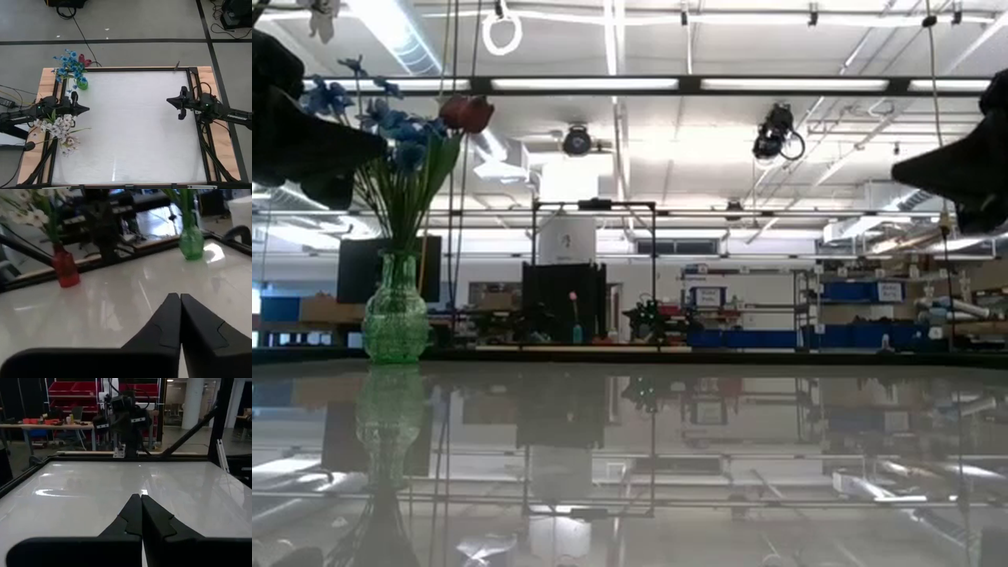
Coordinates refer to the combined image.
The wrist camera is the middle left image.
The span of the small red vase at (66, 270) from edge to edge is 5 centimetres.
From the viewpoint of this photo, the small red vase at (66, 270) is 62 centimetres away.
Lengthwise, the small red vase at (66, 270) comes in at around 12 centimetres.
